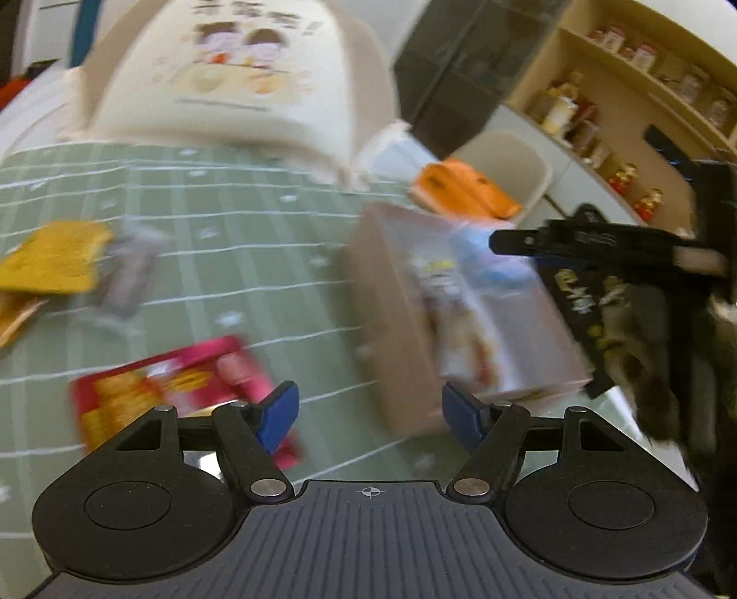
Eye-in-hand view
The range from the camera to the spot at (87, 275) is 17.1 cm.
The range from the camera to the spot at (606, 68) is 93.6 cm.
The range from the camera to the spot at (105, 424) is 14.0 cm.
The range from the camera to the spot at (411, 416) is 21.1 cm.
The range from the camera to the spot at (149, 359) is 17.7 cm.
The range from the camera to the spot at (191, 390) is 18.0 cm.
